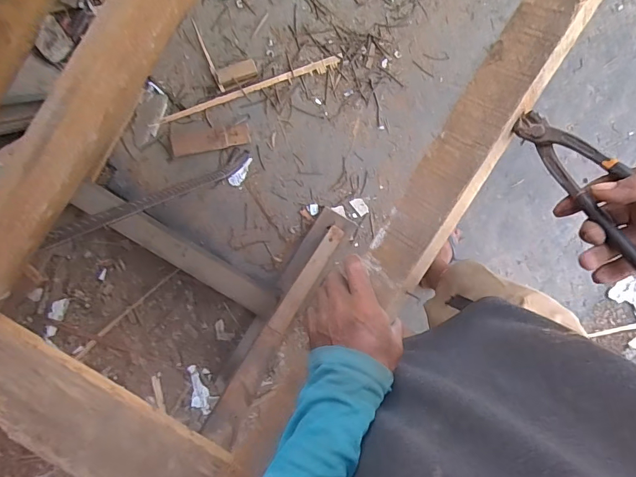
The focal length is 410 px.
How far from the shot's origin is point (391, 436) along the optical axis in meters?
0.346

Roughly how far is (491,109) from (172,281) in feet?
3.597

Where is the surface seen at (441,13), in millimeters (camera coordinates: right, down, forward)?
(349, -635, 1139)

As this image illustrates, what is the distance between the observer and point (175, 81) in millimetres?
1202

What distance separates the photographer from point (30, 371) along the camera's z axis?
0.546 m

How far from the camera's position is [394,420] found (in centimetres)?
37.5

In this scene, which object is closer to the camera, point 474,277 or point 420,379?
point 420,379

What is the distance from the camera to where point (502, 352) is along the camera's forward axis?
417 mm

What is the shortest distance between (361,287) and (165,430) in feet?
1.042

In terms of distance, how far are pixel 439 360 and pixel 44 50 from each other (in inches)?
51.26

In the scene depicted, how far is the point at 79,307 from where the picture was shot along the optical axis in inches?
51.82

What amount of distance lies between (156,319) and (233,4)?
93.9 cm

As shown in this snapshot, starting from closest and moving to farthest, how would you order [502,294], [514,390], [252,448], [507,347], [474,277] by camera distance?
[514,390] < [507,347] < [252,448] < [502,294] < [474,277]

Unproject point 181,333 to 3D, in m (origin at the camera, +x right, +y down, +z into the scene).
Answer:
(-0.412, 0.292, 1.309)

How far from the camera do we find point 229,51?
1.176 metres

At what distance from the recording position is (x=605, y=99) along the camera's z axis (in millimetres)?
1157

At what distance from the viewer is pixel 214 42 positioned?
117.8cm

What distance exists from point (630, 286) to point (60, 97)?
1.539 meters

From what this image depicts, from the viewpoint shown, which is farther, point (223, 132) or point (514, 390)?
point (223, 132)

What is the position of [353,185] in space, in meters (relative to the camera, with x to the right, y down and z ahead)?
(0.106, -0.156, 1.204)

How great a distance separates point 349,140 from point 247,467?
35.71 inches

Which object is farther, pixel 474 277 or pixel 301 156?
pixel 301 156

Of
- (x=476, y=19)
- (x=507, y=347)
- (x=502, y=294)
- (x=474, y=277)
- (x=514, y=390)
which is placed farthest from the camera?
(x=476, y=19)
